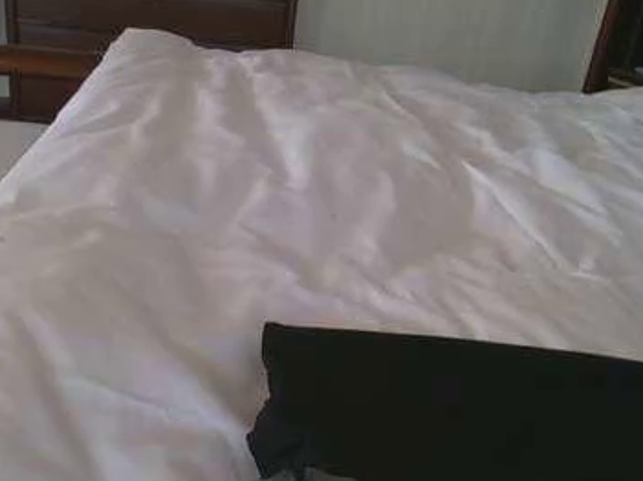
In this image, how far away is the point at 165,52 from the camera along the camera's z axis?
136.4cm

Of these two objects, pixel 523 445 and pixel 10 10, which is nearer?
pixel 523 445

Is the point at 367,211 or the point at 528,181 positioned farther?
the point at 528,181

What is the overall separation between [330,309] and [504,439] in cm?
15.6

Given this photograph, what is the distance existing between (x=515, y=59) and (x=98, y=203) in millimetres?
3518

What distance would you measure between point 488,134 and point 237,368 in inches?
30.20

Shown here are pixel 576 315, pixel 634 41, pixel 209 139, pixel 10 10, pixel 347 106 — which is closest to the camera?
pixel 576 315

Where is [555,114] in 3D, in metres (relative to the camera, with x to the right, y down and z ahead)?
(0.432, -0.230, 1.419)

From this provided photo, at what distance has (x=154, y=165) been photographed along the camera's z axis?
0.646m

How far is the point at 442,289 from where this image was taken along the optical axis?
51.5 cm

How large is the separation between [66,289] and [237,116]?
1.979ft

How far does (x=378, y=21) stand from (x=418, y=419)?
3.432 meters

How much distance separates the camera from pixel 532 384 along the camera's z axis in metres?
0.379

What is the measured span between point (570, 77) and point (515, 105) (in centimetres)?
260.1

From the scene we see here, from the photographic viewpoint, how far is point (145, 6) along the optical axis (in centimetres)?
292.1

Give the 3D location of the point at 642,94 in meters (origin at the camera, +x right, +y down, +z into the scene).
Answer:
(0.690, -0.311, 1.674)

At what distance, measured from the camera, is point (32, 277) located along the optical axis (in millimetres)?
364

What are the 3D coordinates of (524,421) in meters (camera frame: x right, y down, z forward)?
(0.097, 0.087, 0.349)

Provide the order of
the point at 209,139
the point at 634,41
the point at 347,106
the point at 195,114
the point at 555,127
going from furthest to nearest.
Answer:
the point at 634,41, the point at 555,127, the point at 347,106, the point at 195,114, the point at 209,139

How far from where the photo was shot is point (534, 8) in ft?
12.053

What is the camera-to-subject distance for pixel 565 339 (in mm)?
462

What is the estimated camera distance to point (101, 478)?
0.867 ft

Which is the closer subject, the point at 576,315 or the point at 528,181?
the point at 576,315
